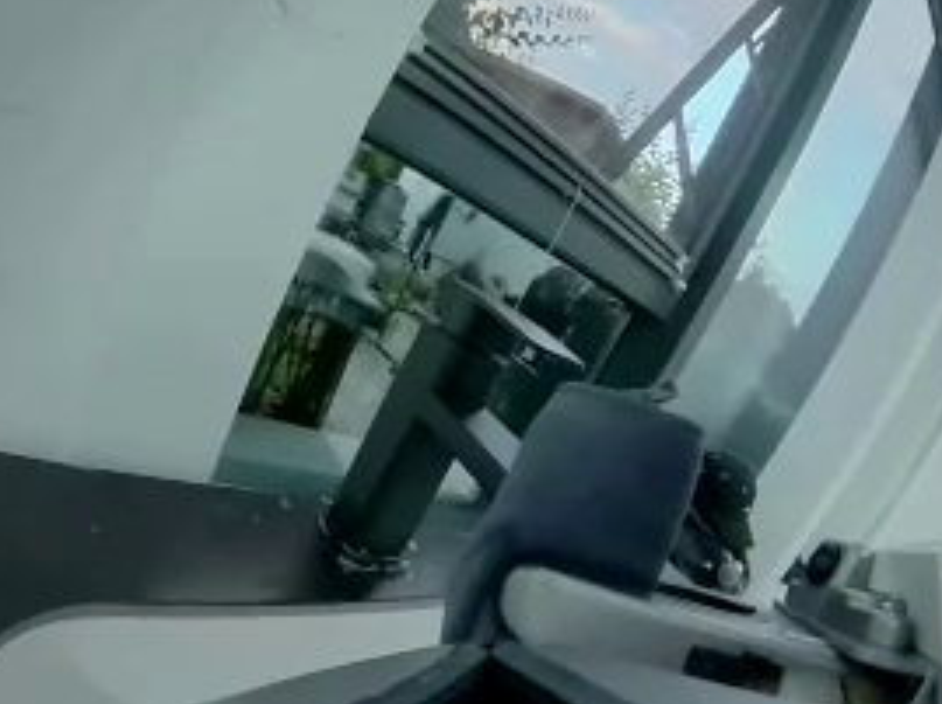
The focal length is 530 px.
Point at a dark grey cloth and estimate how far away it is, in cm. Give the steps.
Position in the image: (597, 495)
Opposite edges: (499, 492), (656, 578)
Apparent span = √((656 − 499)² + (578 − 492)²) = 179 px
Physical span ≈ 5.8 cm
Distance from the camera = focal length × physical span / apparent span = 530 × 5.8 / 179 = 17.2 cm
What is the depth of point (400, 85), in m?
0.545
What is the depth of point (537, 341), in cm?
25.5
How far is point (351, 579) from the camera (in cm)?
30.5
